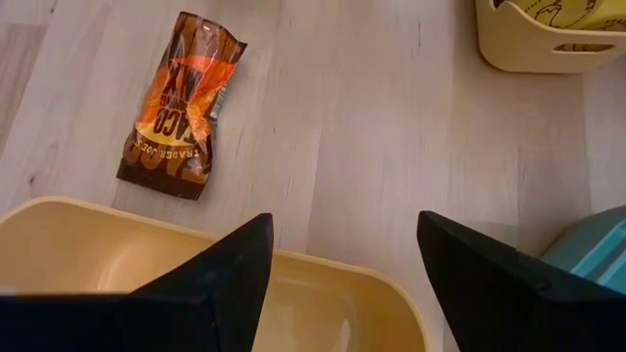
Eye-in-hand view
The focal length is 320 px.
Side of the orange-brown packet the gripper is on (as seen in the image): right
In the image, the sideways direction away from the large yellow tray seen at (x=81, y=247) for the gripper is right.
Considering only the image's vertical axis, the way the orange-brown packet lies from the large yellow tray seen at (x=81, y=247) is up.
